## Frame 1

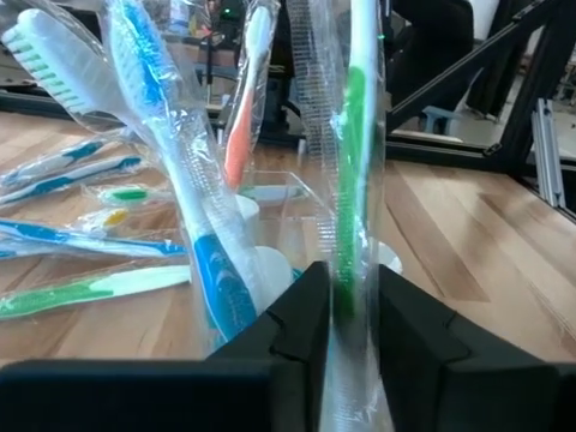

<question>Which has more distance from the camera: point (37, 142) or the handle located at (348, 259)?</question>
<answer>point (37, 142)</answer>
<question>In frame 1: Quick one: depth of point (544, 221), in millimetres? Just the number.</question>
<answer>411</answer>
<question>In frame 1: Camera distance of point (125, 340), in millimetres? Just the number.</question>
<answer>214</answer>
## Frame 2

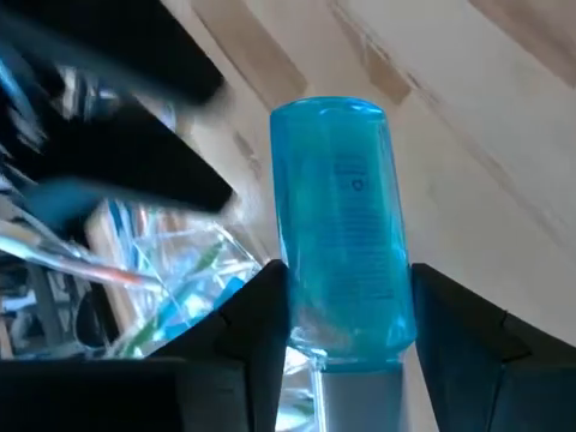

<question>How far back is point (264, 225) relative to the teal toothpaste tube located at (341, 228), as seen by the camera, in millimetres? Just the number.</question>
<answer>205</answer>
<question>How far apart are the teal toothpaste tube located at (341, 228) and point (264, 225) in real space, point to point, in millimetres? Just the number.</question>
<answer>208</answer>
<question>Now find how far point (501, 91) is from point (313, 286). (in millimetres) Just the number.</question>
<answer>132</answer>
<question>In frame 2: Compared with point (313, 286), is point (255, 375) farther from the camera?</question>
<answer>No.</answer>
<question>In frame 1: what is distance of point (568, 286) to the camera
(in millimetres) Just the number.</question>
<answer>303</answer>
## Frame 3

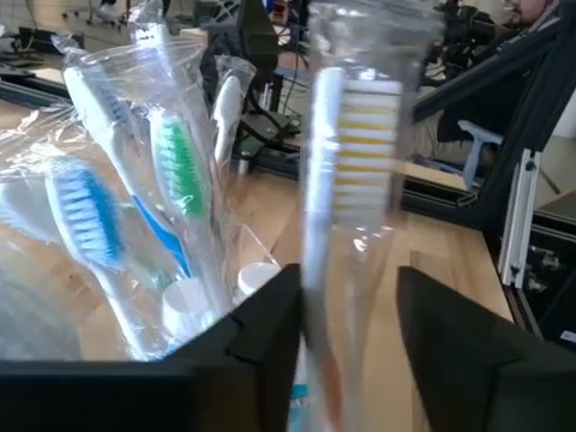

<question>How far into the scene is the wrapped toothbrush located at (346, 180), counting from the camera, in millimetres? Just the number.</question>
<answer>92</answer>
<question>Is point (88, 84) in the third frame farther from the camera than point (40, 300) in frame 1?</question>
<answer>No.</answer>
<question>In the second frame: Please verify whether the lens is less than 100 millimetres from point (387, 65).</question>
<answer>No.</answer>
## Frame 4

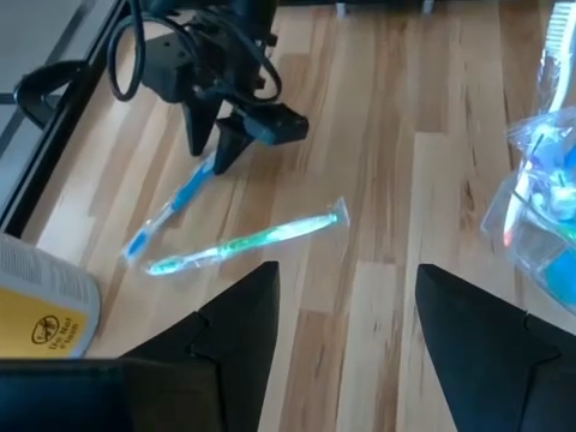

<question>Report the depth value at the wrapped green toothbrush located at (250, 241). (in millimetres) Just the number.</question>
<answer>375</answer>
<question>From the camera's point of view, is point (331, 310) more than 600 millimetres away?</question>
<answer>No.</answer>
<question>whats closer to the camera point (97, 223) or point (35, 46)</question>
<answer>point (97, 223)</answer>
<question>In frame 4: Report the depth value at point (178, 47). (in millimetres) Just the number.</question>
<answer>334</answer>
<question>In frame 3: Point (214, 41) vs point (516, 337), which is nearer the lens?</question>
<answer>point (516, 337)</answer>
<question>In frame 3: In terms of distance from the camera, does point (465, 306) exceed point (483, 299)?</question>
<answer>No.</answer>
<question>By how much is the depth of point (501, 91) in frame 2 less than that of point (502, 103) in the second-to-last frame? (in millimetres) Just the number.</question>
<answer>267</answer>
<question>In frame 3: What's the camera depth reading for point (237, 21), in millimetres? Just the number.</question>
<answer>439</answer>
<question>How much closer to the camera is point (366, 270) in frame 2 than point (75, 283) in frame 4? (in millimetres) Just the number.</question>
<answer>256</answer>
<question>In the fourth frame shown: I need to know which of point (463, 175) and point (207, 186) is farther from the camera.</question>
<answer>point (207, 186)</answer>
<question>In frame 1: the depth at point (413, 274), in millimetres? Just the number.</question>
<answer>296</answer>
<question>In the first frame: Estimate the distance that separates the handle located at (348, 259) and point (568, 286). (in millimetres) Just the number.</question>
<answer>305</answer>
